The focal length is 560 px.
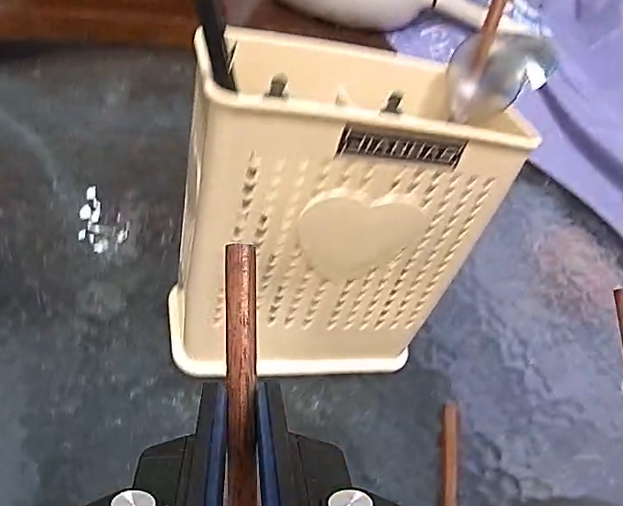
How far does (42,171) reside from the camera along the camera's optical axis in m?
0.372

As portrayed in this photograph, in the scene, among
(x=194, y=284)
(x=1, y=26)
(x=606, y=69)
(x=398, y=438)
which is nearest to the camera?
(x=194, y=284)

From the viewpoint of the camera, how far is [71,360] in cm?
26.3

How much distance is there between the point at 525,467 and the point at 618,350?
16.2cm

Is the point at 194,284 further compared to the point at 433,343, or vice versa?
the point at 433,343

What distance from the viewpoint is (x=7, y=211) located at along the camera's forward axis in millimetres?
330

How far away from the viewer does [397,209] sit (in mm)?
228

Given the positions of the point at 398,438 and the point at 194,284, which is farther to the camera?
the point at 398,438

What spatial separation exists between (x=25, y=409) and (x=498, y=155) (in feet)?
0.791

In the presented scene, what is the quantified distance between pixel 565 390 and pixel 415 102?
21.5cm

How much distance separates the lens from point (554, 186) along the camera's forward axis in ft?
1.879

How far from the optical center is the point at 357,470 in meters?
0.260

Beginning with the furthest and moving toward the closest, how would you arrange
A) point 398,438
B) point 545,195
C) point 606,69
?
point 606,69
point 545,195
point 398,438

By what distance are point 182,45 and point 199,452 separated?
0.686 m

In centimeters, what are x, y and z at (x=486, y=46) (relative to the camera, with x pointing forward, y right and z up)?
(25.1, 8.7, 9.9)

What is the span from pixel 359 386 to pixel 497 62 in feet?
0.600

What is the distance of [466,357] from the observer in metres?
0.341

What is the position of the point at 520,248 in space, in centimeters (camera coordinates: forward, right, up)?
(45.7, 18.0, 0.4)

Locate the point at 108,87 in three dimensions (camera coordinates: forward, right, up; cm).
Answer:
(49.2, -19.0, 15.8)

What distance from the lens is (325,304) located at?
0.872 ft

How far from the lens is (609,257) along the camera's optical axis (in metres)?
0.495

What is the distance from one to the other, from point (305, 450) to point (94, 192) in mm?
321

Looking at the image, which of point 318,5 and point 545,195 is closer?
point 545,195
